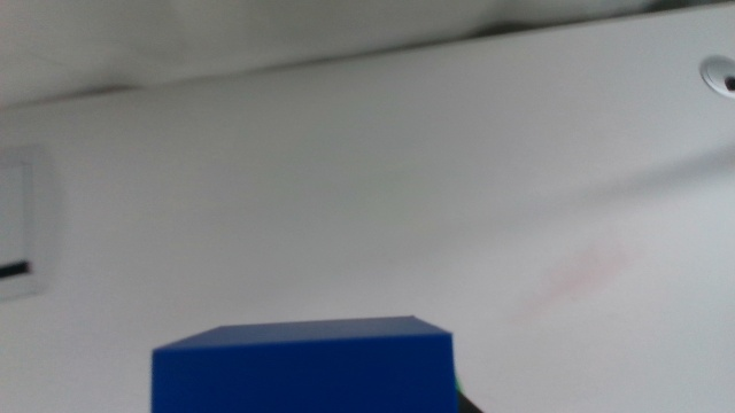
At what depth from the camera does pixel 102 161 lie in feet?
1.34

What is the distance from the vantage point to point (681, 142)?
15.84 inches

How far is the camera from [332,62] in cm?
42.9

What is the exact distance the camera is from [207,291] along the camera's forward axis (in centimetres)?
37.7

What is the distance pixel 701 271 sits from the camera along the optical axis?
0.37 meters

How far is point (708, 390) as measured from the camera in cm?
35.2

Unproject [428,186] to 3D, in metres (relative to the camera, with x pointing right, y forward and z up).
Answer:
(0.043, 0.396, 0.018)

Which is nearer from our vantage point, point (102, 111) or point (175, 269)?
point (175, 269)

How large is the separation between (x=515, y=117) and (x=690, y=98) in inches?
5.51

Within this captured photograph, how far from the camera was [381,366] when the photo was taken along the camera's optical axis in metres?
0.08

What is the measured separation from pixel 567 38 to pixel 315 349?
0.42m

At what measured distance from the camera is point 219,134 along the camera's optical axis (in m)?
0.41

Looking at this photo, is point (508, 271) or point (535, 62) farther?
point (535, 62)

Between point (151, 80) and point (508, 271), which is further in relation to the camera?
point (151, 80)

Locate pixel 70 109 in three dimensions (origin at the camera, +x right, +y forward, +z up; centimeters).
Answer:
(-24.5, 42.3, 8.1)

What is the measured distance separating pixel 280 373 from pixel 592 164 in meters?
0.37

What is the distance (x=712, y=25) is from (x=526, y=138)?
0.19 m

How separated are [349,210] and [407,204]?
0.04 metres

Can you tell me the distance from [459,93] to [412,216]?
110 mm

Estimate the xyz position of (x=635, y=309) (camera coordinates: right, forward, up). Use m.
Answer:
(0.185, 0.367, -0.070)

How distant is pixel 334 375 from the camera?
0.271 ft
